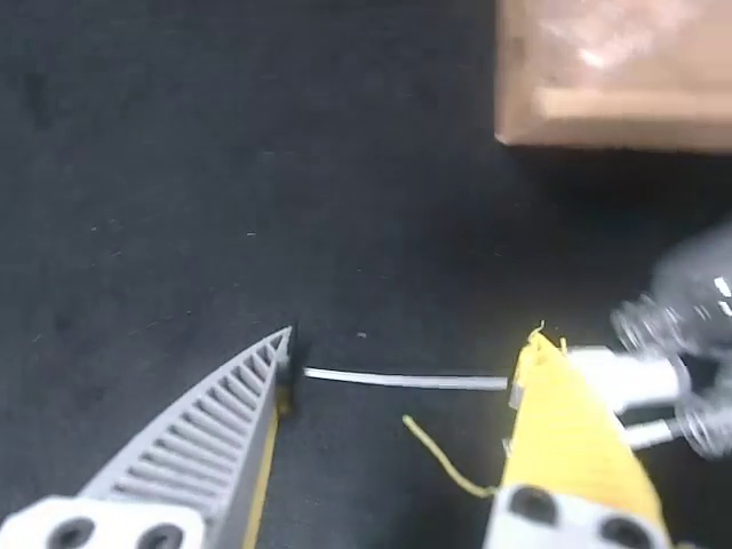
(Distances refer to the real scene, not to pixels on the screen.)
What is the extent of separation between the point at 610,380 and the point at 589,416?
99mm

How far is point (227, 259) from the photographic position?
205mm

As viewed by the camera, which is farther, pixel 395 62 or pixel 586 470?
pixel 395 62

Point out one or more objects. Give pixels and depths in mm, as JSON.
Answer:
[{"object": "thin tube", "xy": [400, 379], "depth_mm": 204}]

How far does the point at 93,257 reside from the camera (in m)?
0.207

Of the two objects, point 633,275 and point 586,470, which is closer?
point 586,470

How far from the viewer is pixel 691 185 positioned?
19.7 cm

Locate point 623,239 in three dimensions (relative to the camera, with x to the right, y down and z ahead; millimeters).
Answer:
(103, -10, 198)

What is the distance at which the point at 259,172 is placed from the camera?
204 mm

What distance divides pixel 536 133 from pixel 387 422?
0.395 feet

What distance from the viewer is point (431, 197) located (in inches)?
7.91

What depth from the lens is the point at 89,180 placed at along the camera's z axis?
0.206m

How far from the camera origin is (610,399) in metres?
0.187

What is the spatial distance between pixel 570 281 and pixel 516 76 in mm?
79

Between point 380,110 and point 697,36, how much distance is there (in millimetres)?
122

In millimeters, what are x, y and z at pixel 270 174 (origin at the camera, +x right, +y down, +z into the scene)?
(-32, -36, 203)

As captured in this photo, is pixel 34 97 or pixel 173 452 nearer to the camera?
pixel 173 452

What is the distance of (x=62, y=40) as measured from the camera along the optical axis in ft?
0.673
